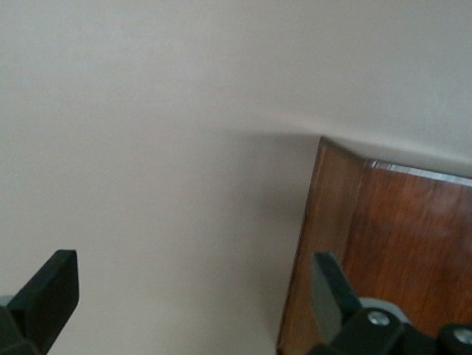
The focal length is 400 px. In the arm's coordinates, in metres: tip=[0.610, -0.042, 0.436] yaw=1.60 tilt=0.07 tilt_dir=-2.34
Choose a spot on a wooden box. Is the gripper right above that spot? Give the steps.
Wooden box: at (421, 267)
Spot straight below the gripper: (227, 151)
Gap right in the image ~ 0.196 m
Gap up in the image ~ -0.094 m
Image right, in the arm's axes = (cos(yaw), sin(yaw)) = (cos(1.60), sin(1.60)) = (-0.029, 1.000)
Image up, in the arm's axes = (-sin(yaw), cos(yaw)) = (-1.000, -0.029)
Move = gap right * image right + gap up * image up = 0.196 * (-0.029, 1.000) + (-0.094) * (-1.000, -0.029) = (0.088, 0.199) m
New position = tip + move = (0.610, -0.042) + (0.088, 0.199) = (0.698, 0.157) m
Distance to move = sqrt(0.088**2 + 0.199**2) = 0.218 m
Lined up (within 0.02 m)? 0.218 >= 0.02, so no
